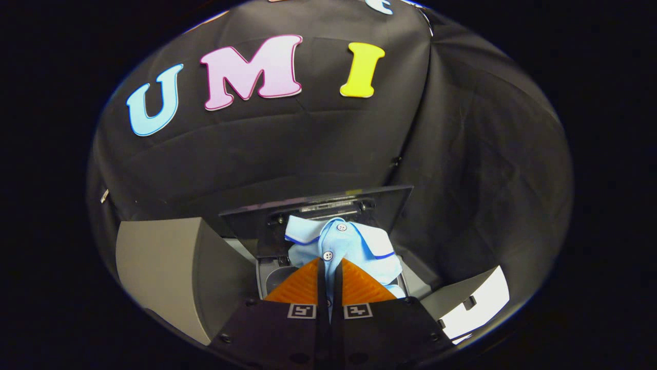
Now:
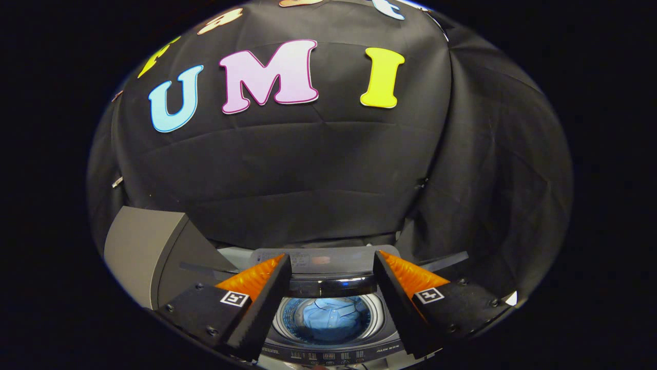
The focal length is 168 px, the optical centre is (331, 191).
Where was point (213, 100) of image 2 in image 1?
[195, 98]
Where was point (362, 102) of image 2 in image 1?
[342, 92]
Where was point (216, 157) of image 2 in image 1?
[202, 154]
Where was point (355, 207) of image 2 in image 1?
[336, 187]
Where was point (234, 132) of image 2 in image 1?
[218, 127]
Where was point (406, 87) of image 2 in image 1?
[383, 78]
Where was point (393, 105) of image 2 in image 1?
[370, 94]
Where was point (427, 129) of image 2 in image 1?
[400, 115]
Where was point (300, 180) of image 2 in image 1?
[285, 166]
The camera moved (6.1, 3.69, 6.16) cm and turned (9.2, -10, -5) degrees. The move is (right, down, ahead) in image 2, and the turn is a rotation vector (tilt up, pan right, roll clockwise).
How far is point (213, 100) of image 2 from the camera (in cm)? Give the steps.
Match in image 1: (195, 98)
Lens distortion: too large to triangulate
Estimated depth ≈ 41.3 cm
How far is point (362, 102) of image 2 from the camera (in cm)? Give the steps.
Match in image 1: (342, 92)
Lens distortion: too large to triangulate
Estimated depth ≈ 52.6 cm
